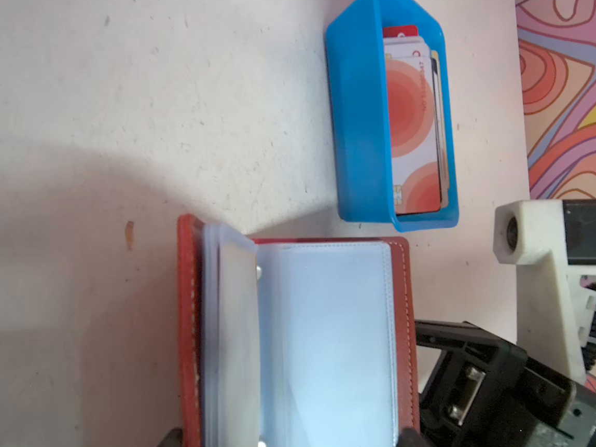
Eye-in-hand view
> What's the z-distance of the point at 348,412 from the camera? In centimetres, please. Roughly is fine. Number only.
14
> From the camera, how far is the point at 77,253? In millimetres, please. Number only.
112
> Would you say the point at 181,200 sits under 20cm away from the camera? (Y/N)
Y
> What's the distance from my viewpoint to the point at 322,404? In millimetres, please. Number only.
143
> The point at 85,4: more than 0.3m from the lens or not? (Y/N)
N
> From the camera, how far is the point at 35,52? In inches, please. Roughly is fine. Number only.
4
